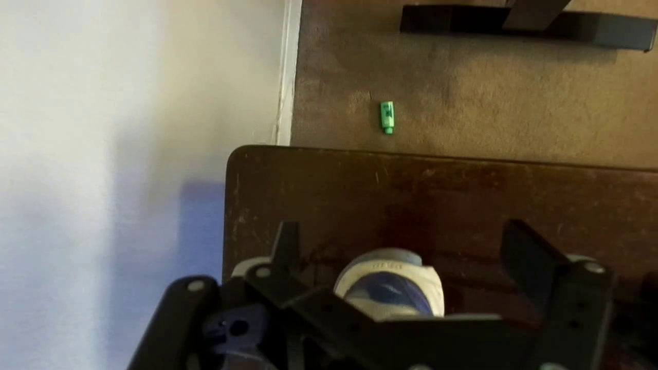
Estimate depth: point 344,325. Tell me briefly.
I'd estimate 85 millimetres.
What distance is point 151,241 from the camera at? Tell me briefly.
That's 743 millimetres.
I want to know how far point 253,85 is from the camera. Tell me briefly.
Maybe 1046 millimetres.
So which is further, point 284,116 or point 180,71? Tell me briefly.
Point 284,116, I'd say.
